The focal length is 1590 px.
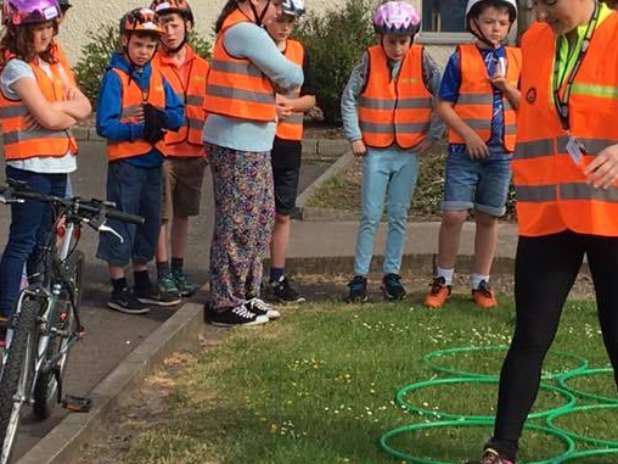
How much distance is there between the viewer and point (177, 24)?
969cm

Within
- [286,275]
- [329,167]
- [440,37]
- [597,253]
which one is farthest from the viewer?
[440,37]

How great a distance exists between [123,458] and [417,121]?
3.75m

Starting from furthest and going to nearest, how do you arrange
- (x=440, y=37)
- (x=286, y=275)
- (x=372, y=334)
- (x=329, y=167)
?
(x=440, y=37), (x=329, y=167), (x=286, y=275), (x=372, y=334)

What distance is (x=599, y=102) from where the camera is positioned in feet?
19.7

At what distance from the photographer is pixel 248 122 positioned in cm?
901

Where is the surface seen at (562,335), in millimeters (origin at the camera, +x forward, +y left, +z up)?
(9016, -1430, -582)

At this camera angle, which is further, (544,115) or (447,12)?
(447,12)

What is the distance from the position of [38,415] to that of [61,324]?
1.80 feet

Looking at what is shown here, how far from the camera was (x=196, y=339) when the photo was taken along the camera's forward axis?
918 cm

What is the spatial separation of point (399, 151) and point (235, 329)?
1.65 metres

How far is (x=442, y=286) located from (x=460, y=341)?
1213 millimetres

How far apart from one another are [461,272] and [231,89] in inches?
114

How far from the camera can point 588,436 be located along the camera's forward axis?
6933mm

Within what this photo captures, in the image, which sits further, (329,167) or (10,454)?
(329,167)

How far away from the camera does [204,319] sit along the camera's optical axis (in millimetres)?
9470

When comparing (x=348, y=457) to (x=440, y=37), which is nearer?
(x=348, y=457)

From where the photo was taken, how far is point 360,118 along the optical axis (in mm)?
9963

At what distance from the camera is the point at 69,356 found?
28.4ft

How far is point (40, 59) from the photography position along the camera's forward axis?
8421 millimetres

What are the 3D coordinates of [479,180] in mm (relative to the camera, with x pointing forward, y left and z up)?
(9826, -1057, 317)

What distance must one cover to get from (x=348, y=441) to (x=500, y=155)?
3.40 m

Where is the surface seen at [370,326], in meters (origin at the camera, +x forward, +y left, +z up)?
(9.17, -0.35, -0.54)
